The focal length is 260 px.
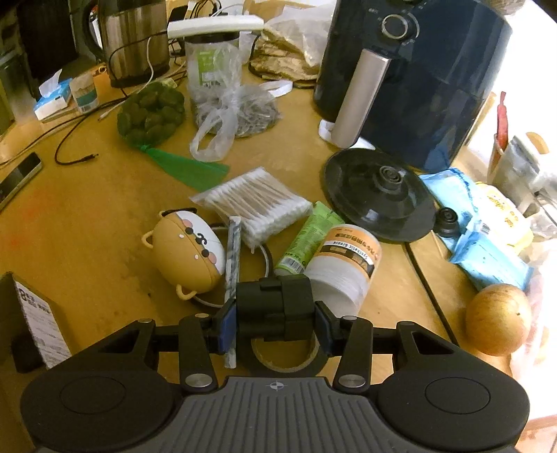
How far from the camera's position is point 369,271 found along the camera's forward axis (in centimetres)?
18.7

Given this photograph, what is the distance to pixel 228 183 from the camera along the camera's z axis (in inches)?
9.91

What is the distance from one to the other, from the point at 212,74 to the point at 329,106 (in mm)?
187

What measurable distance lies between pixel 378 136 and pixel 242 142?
0.603 ft

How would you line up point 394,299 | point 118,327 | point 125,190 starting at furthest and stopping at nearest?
point 125,190 > point 394,299 > point 118,327

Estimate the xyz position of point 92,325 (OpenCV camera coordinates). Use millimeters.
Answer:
(-159, 70, 181)

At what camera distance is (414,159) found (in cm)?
31.5

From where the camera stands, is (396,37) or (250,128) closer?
(396,37)

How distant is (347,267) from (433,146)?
24.5 cm

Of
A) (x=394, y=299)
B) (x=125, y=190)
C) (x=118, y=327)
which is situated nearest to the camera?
(x=118, y=327)

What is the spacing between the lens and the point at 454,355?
0.197ft

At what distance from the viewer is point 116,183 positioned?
27.1 cm

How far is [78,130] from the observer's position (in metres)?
0.336

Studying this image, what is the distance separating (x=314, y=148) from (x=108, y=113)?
0.370 m

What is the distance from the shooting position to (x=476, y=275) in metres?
0.223

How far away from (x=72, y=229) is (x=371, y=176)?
13.66 inches

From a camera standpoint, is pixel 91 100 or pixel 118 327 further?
pixel 91 100

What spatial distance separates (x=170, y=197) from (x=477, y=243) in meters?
0.343

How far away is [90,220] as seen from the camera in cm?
23.9

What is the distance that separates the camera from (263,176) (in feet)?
0.854

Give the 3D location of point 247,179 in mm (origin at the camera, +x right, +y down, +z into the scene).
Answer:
(-27, -64, 256)

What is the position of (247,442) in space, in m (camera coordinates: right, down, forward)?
(-0.005, 0.037, 0.039)

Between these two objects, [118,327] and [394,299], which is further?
[394,299]
